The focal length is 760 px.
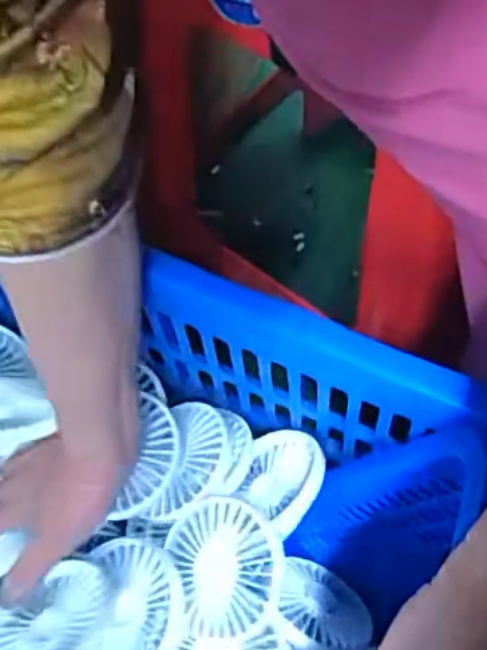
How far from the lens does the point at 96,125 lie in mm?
334

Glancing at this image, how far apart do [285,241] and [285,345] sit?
50.9 centimetres

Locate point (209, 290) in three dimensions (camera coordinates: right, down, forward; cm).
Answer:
(-1.8, -1.8, 42.2)

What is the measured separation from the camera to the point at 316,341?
412 mm

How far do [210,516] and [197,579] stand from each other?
0.04m

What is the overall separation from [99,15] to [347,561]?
40.1 centimetres

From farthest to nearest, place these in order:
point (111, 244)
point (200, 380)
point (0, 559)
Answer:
point (200, 380), point (0, 559), point (111, 244)

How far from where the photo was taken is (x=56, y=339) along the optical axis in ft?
1.29

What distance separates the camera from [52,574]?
468mm

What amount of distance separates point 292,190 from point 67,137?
2.114ft

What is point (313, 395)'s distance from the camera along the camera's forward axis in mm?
445

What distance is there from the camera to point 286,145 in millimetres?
973

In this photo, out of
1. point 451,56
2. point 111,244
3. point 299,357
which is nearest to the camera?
point 451,56

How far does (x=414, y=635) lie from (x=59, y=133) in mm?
247

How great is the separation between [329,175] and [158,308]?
0.56m

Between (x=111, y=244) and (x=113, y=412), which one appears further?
(x=113, y=412)

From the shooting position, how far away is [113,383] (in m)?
0.42

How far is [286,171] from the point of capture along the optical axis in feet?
3.16

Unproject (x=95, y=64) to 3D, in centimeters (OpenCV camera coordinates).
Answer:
(-5.5, -9.7, 30.3)

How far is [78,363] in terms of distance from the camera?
1.315ft

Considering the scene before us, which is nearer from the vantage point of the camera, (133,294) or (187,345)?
(133,294)

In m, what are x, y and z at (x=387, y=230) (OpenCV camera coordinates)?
(0.102, -0.066, 0.541)
